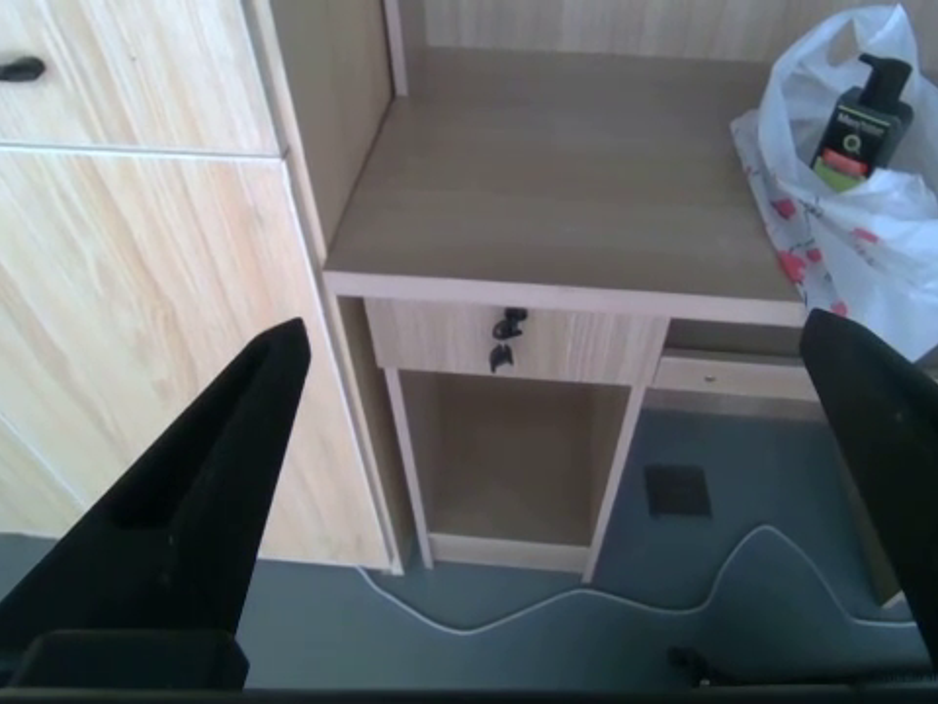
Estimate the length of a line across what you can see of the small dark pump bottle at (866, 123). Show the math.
Physical size ≈ 6.5 cm
Opposite edges: (834, 108), (899, 140)
Size in the image = √((899 - 834)² + (140 - 108)²) = 72 px
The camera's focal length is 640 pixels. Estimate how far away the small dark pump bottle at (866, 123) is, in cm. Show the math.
Depth = focal length × physical size / size in the image = 640 × 6.5 / 72 = 57.8 cm
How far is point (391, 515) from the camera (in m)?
0.905
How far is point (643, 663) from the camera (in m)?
0.997
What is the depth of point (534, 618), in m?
1.034
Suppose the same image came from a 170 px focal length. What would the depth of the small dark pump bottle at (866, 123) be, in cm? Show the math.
Depth = focal length × physical size / size in the image = 170 × 6.5 / 72 = 15.3 cm
